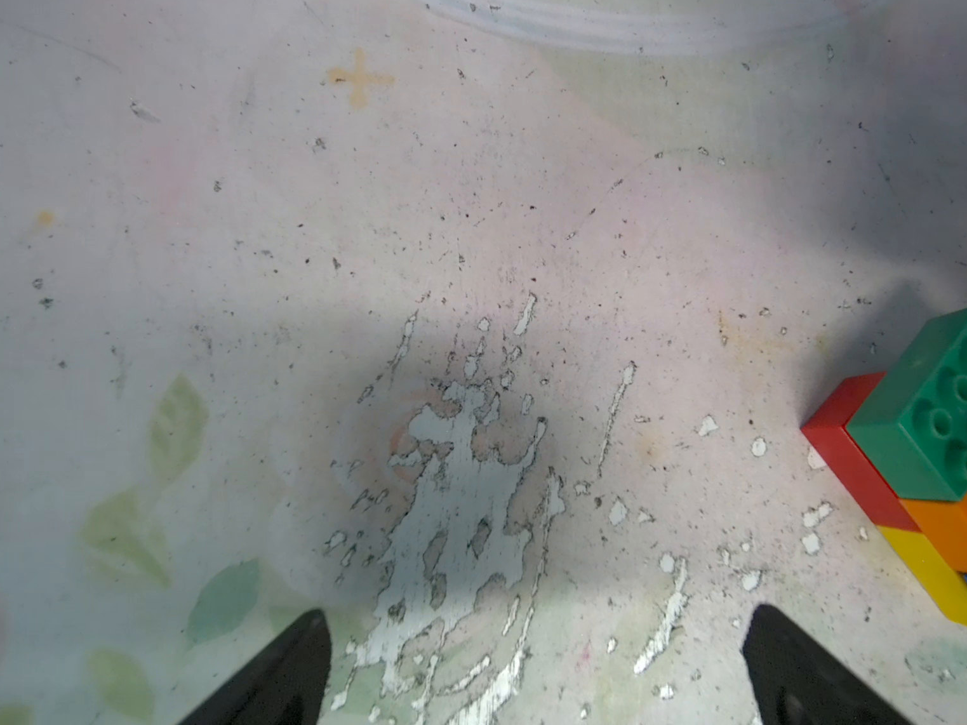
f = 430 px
Prompt: Estimate the camera's range to the green brick seen at (931, 421). Measure in cm. Roughly is fine.
Response: 13 cm

Prompt: How far must the end effector travel sideways and vertically to aim directly at the green brick seen at (931, 421)? Measure in cm. Roughly is fine.
Response: right: 12 cm; up: 1 cm

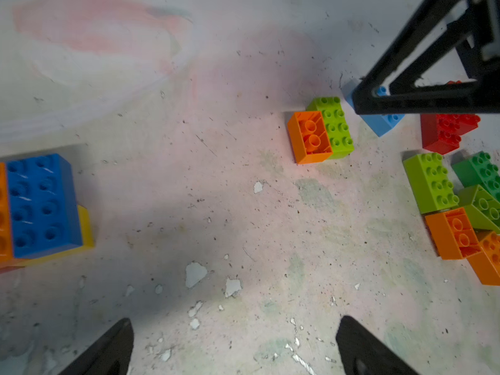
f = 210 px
Prompt: Estimate the camera's range to the orange lego brick seen at (309, 139). Measure in cm. Roughly is fine.
Response: 22 cm

Prompt: How far must the end effector travel sideways and vertically to aim directly at the orange lego brick seen at (309, 139)? Measure in cm. Roughly is fine.
Response: right: 8 cm; up: 4 cm

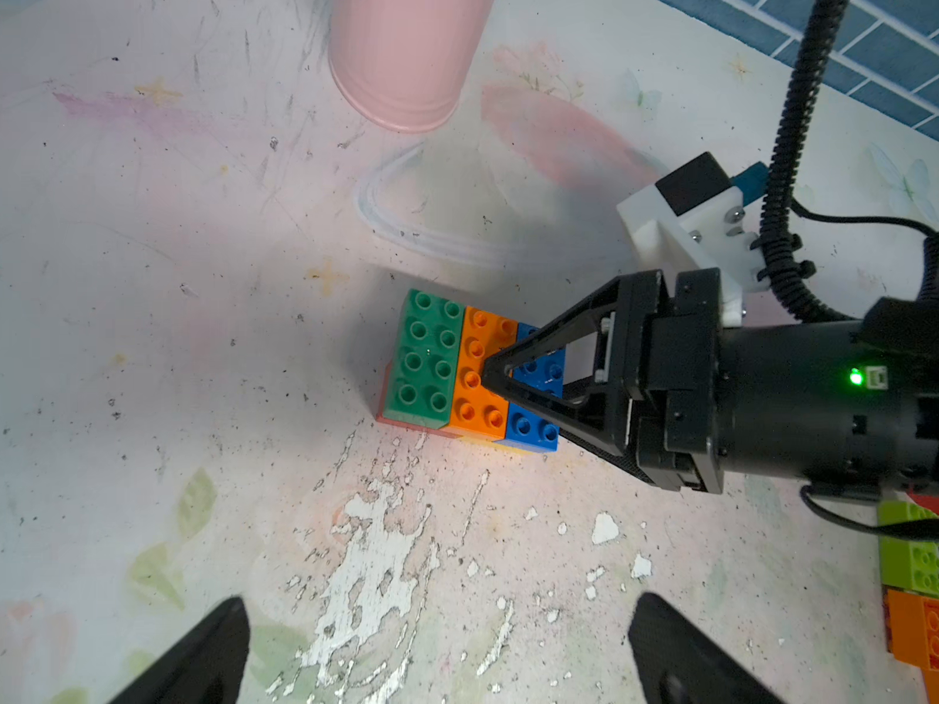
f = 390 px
Prompt: Estimate the camera's range to the orange lego brick seen at (478, 416). Measure in cm. Roughly is fine.
Response: 19 cm

Prompt: How far must the end effector travel sideways and vertically to aim directly at the pink pen cup seen at (400, 45)? Measure in cm. Roughly is fine.
Response: left: 2 cm; up: 14 cm

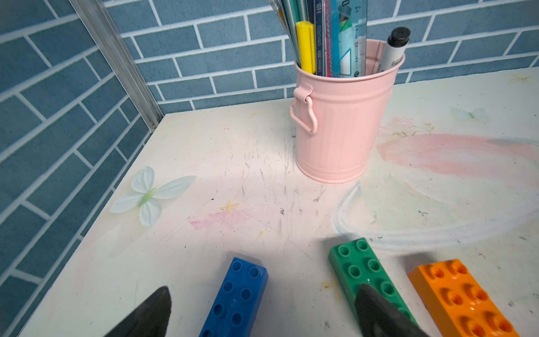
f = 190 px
Prompt: Estimate the camera's range to the orange brick seen at (463, 310). Measure in cm. Roughly is fine.
Response: 13 cm

Prompt: How far must the end effector travel sideways and vertically to aim directly at the orange brick seen at (463, 310)? Measure in cm. Roughly is fine.
Response: right: 13 cm; down: 4 cm

